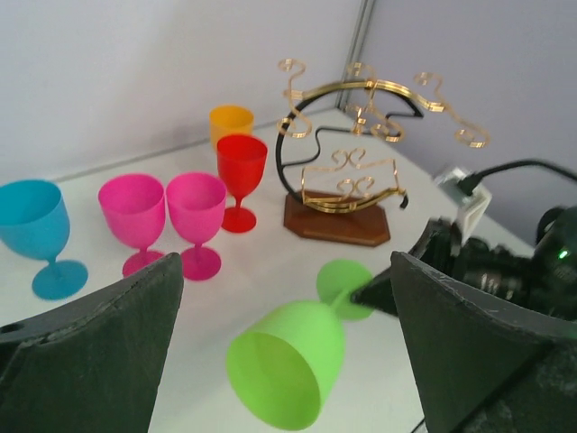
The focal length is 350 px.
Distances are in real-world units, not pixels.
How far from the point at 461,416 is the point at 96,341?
9.3 cm

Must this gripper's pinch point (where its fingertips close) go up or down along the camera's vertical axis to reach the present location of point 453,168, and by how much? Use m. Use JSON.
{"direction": "up", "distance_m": 0.063}

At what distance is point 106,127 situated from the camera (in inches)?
27.73

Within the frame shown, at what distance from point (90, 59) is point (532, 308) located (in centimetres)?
73.2

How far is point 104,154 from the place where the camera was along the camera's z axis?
0.739 metres

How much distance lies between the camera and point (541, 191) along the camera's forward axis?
2.498ft

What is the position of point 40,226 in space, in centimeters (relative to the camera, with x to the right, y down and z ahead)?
(-29.9, 1.2, 41.3)

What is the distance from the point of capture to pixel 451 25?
784mm

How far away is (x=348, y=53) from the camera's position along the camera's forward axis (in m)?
1.001

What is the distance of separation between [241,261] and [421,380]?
51.9 centimetres

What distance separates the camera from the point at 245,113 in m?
0.659

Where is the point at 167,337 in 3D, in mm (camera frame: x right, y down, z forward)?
(-46, 45, 130)

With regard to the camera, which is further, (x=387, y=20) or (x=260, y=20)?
(x=387, y=20)

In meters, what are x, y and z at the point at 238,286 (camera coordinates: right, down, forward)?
(-0.087, 0.114, 0.580)

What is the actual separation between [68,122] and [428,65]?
31.82 inches

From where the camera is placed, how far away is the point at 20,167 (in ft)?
2.134

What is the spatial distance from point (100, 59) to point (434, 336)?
712 mm

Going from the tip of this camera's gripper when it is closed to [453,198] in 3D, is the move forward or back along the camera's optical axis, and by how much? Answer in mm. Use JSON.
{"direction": "forward", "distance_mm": 167}

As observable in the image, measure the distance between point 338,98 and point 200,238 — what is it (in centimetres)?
76.6

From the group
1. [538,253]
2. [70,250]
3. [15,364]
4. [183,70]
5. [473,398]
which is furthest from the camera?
[183,70]

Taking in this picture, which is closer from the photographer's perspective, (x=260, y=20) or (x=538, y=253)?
(x=538, y=253)

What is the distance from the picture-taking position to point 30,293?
51.5cm

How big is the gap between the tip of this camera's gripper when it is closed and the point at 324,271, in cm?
26.2

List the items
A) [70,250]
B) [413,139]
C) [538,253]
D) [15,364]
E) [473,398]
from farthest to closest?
[413,139], [70,250], [538,253], [473,398], [15,364]

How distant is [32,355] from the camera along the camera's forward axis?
0.205 ft

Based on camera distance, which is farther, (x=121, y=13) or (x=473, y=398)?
(x=121, y=13)

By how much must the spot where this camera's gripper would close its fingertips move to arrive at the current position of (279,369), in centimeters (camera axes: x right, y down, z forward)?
(-0.8, 11.0, 14.6)
